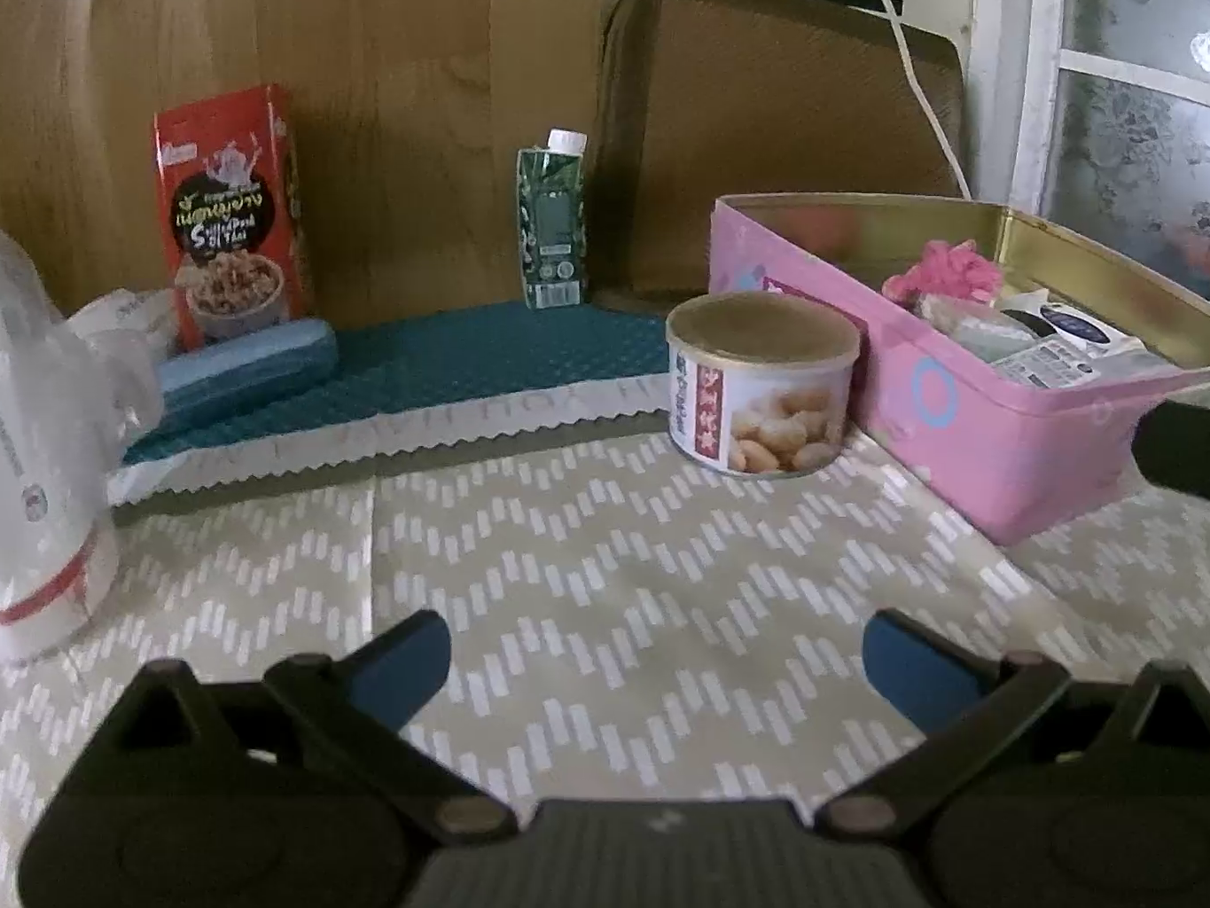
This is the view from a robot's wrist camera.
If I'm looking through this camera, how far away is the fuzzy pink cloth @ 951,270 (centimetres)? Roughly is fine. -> That's 41 cm.
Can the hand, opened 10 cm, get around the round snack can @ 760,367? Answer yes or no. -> Yes
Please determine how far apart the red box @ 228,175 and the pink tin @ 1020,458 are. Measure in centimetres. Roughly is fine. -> Roughly 43 cm in a straight line.
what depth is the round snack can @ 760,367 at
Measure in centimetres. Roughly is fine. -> Somewhere near 25 cm.
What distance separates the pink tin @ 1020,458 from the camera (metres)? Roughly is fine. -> The pink tin @ 1020,458 sits about 0.22 m away.
